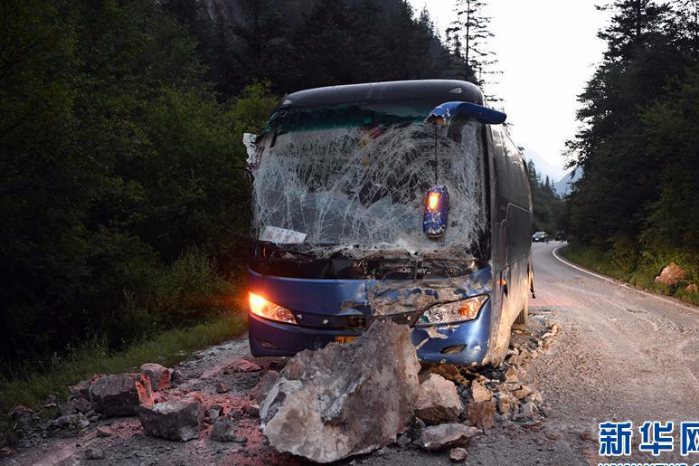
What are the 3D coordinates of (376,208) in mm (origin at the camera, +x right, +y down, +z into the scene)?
(238, -216, 4584)

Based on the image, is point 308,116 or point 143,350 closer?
point 308,116

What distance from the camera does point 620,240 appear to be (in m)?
22.7

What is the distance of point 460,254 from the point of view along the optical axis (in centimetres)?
441

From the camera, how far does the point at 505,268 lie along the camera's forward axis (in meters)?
5.47

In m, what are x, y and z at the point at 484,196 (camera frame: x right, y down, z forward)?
(1.19, -0.32, 4.62)

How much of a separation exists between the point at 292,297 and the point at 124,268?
799 cm

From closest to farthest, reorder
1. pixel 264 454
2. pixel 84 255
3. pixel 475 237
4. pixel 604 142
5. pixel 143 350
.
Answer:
pixel 264 454 < pixel 475 237 < pixel 143 350 < pixel 84 255 < pixel 604 142

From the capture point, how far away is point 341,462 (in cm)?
350

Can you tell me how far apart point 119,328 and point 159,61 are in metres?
19.2

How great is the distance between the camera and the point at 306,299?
444cm

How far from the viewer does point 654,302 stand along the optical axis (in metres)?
12.1

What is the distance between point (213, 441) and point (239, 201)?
11653mm

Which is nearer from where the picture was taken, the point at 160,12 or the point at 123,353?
the point at 123,353

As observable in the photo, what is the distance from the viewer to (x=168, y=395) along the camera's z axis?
4918mm

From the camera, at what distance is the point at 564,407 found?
463 cm

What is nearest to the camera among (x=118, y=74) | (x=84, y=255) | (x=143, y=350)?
(x=143, y=350)

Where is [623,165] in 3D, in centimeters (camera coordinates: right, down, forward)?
(1175, -292, 2263)

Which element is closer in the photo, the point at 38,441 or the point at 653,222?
the point at 38,441

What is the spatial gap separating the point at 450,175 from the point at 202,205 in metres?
11.2

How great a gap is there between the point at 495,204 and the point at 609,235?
2366 cm

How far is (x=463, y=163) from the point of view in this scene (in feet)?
15.2

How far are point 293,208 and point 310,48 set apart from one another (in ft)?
111
